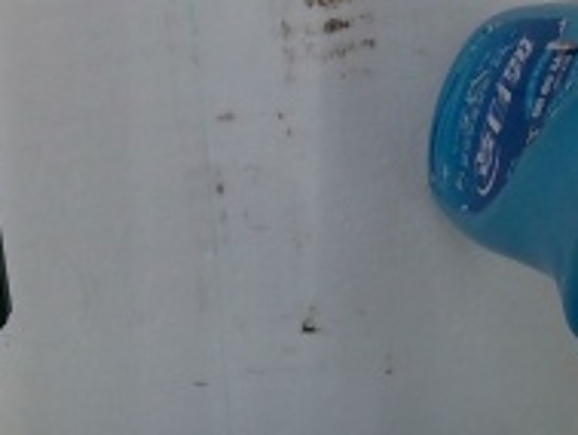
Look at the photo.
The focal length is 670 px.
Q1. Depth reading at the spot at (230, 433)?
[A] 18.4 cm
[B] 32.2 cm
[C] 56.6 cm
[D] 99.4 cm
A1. B

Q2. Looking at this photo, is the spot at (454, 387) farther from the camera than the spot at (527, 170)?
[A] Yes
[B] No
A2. A

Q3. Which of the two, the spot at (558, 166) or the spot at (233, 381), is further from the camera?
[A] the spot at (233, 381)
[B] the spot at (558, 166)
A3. A

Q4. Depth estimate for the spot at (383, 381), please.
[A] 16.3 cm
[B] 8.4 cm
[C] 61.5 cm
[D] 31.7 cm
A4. D

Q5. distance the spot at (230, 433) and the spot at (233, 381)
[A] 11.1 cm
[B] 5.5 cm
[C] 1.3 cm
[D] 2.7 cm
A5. D

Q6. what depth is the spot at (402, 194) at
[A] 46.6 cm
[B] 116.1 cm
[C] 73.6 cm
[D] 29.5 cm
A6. D

